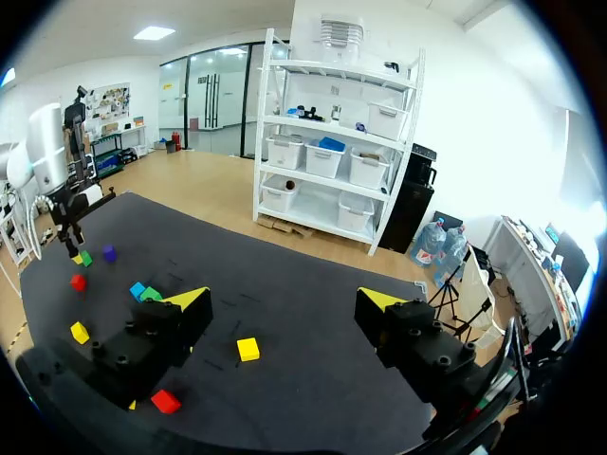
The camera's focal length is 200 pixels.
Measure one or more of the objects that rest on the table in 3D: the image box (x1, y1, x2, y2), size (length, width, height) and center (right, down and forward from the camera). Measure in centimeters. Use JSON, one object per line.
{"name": "yellow cube", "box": [237, 337, 260, 362], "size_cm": [3.3, 3.1, 3.2], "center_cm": [-8.5, 20.5, 27.3]}

